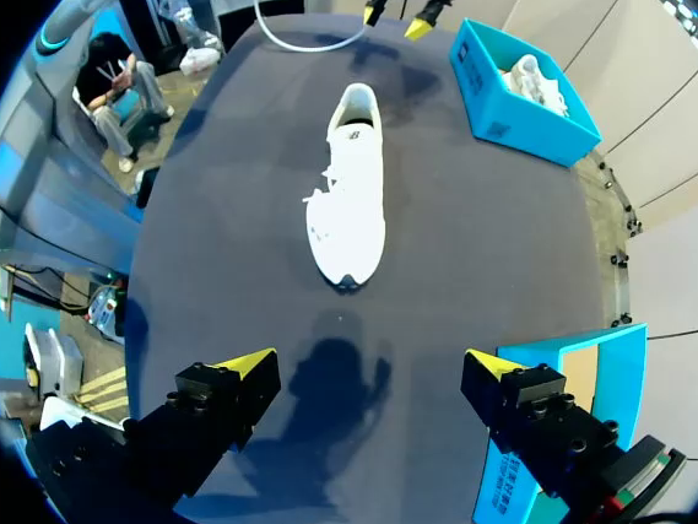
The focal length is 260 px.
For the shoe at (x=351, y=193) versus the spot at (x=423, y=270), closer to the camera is the shoe at (x=351, y=193).
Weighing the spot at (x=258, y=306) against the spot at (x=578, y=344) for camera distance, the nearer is the spot at (x=578, y=344).
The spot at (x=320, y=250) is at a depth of 325 millimetres.
